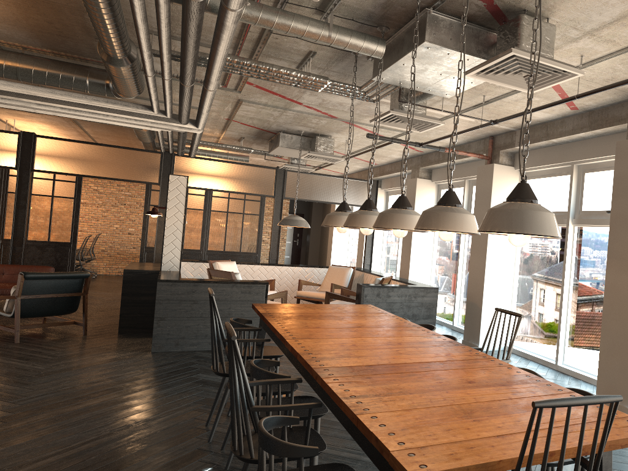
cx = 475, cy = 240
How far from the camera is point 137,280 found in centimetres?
664

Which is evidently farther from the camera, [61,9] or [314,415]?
[61,9]

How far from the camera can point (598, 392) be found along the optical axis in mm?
5189

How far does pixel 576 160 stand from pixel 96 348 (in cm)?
596

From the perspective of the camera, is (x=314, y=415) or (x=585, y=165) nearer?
(x=314, y=415)

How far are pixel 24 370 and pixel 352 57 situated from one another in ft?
13.8

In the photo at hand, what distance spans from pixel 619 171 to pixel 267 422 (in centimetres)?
412

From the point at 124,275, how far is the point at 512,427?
651 centimetres

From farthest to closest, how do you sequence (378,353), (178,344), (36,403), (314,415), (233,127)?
(233,127), (178,344), (36,403), (378,353), (314,415)

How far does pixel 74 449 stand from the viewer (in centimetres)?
324

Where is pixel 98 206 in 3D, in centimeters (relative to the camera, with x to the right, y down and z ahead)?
(-939, -85, 1269)

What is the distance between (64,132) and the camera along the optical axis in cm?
1029

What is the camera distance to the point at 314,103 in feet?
21.0

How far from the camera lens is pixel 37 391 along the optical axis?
4224 millimetres

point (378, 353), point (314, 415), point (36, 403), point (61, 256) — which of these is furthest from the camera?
point (61, 256)

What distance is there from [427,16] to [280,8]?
1.11 metres

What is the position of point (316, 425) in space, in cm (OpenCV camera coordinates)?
(-91, 106, 293)

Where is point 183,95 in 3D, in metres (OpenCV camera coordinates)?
(-2.82, -1.39, 4.91)

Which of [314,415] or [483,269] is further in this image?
[483,269]

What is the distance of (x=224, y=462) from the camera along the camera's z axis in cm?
324

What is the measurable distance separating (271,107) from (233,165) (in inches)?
149

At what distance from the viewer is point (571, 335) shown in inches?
252

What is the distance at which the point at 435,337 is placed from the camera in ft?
12.4
